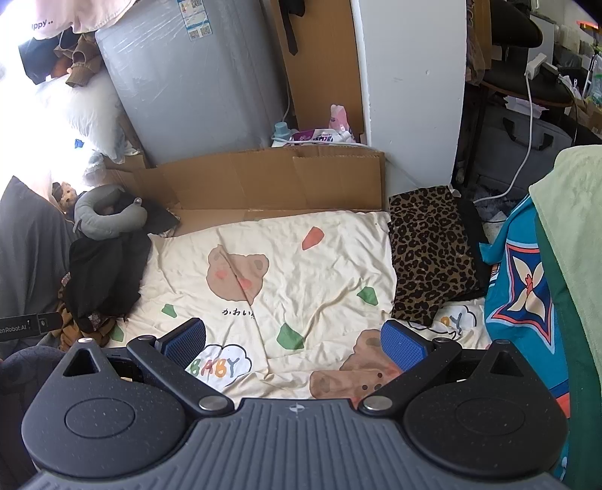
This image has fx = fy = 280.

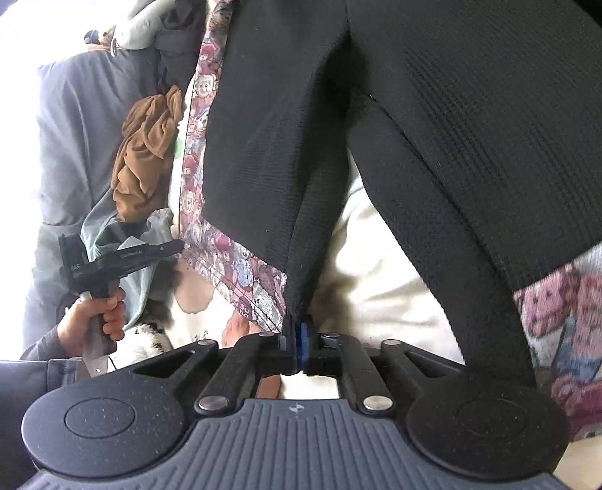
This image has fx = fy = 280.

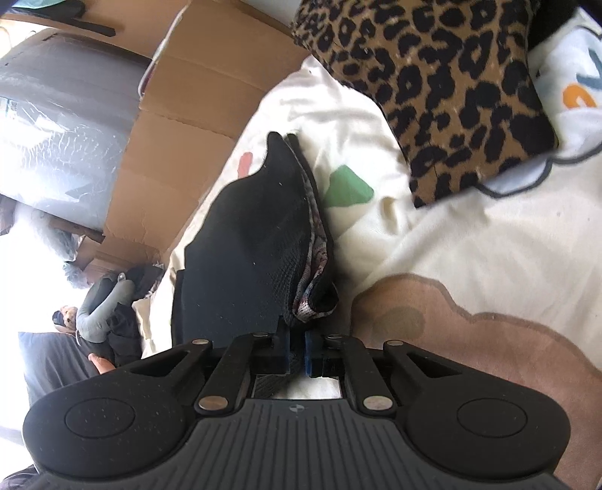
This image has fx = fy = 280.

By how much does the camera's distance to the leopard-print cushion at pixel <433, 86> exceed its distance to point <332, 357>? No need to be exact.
roughly 2 in
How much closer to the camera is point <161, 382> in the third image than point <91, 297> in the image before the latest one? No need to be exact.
10 in
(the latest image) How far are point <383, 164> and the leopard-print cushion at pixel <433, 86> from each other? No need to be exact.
roughly 3 in
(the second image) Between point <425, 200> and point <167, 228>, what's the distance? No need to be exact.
roughly 20 in
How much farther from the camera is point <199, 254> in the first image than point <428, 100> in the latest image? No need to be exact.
26 in
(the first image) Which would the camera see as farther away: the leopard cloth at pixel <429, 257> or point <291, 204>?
point <291, 204>
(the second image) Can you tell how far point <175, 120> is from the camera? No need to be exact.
roughly 18 in
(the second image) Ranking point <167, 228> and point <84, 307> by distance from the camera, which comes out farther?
point <167, 228>
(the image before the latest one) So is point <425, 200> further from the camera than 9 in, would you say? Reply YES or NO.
NO
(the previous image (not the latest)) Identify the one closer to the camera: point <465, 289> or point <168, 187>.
point <465, 289>
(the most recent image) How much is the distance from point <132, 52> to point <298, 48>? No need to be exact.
roughly 23 in
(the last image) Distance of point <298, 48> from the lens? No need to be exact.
roughly 13 in
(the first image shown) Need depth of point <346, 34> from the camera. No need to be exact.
roughly 24 in
